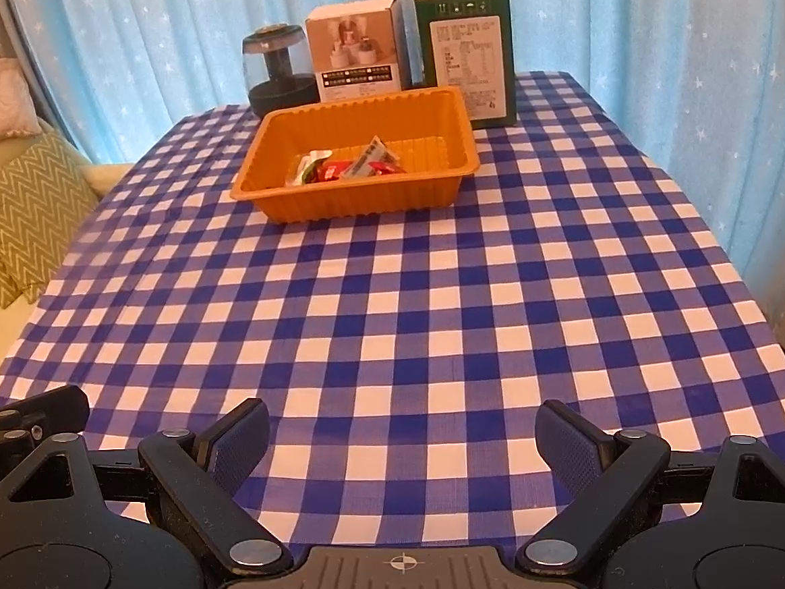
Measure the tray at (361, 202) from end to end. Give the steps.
Actual span ≈ 27.6 cm
Edge pixels: (238, 171), (475, 142)
Apparent span = √((475 - 238)² + (171 - 142)²) = 239 px
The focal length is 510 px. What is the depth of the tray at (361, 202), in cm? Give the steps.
Depth = focal length × actual span / apparent span = 510 × 27.6 / 239 = 58.9 cm
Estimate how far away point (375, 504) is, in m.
0.314
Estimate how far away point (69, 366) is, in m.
0.446
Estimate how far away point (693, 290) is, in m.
0.414
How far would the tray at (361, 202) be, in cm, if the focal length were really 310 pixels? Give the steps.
Depth = focal length × actual span / apparent span = 310 × 27.6 / 239 = 35.8 cm
